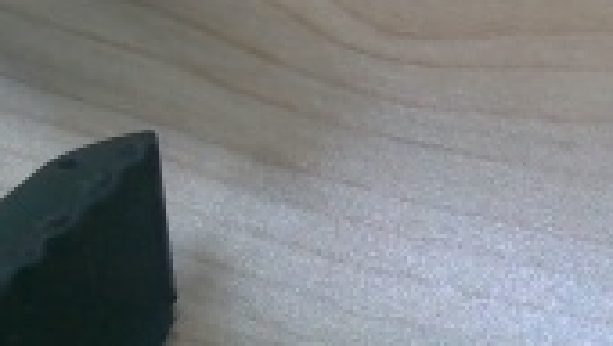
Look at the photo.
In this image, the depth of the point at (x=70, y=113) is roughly 0.121 meters.
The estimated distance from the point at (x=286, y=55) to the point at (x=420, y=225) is 0.034 meters.
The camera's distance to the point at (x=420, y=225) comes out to 0.106 meters.
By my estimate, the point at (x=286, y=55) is 0.119 meters from the camera.
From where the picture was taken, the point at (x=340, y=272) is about 0.105 meters away.
